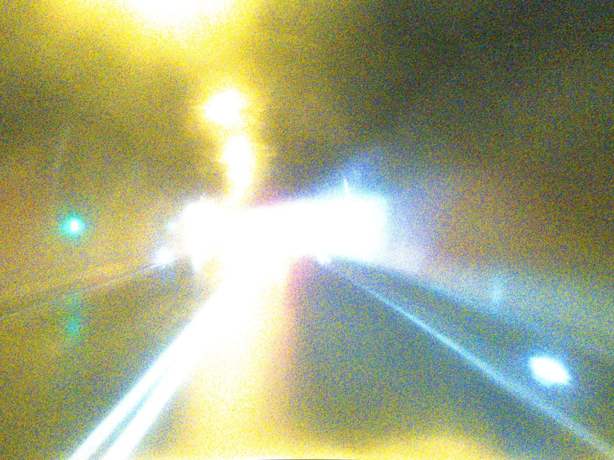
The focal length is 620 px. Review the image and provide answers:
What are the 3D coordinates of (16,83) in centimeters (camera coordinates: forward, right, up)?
(1380, -648, 311)

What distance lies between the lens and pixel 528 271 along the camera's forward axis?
33.0ft

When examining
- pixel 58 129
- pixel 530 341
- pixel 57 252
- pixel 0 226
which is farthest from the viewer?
pixel 57 252

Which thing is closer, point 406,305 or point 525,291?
point 525,291

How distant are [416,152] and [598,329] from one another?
10060 millimetres

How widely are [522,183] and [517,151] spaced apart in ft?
2.00

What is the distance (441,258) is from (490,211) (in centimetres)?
271

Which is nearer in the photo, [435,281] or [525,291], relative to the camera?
[525,291]

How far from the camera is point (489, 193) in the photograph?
39.3ft

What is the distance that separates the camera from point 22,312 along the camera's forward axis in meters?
11.2

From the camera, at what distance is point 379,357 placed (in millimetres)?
7700

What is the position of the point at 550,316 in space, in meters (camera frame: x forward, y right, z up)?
(8.72, 3.43, -1.15)

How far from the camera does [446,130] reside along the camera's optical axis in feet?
46.0

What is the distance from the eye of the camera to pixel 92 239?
21.1 metres

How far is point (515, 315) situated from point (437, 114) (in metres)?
5.78

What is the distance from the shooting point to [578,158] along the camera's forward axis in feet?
27.3

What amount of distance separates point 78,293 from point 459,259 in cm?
880

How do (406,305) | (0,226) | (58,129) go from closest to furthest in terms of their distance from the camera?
1. (406,305)
2. (0,226)
3. (58,129)

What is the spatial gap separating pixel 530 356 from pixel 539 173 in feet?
12.9

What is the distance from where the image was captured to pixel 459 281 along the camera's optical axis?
44.2 feet

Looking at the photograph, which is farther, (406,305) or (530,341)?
(406,305)

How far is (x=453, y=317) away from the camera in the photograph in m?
9.53

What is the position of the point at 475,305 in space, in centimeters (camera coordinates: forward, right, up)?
(1158, 315, -135)
